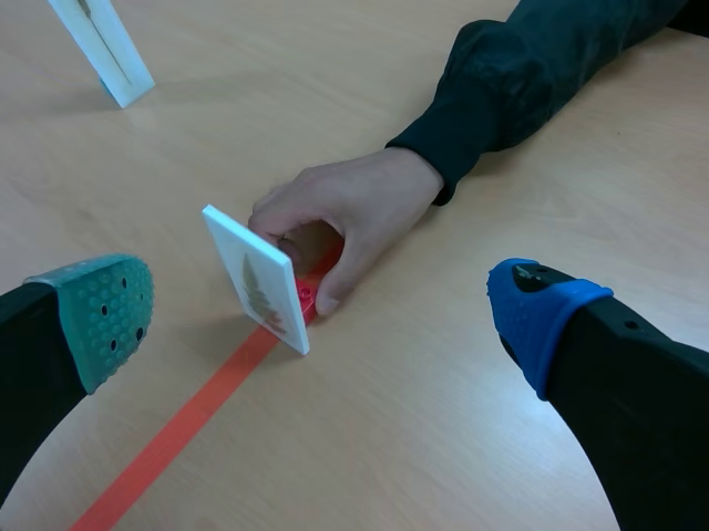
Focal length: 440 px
Say how far the point at (563, 160) is from the point at (422, 512). (Unit: millimeters) Roughly is fine. Just the number. Answer: 299
Which of the point at (348, 422) and the point at (649, 383) is at the greater distance from the camera? Answer: point at (348, 422)
How far from the camera would you say the point at (563, 160) is in millimeters? Roughly is fine. Just the number. Answer: 373
Given 600 mm, is the point at (422, 512) nearer the camera than that? Answer: yes
Please determine how far apart the point at (348, 422) and the point at (681, 165) are. (Unit: millimeters) Roughly is fine. Just the number. Answer: 345
Of the two, the point at (681, 165) and the point at (359, 48), which is closest to the camera? Answer: point at (681, 165)
